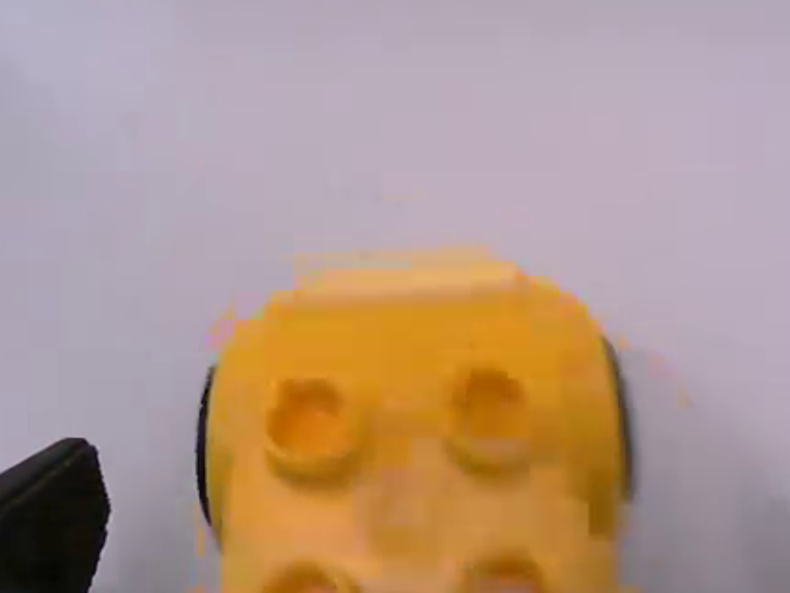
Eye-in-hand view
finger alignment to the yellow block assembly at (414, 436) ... left 0.4 centimeters, up 1.4 centimeters
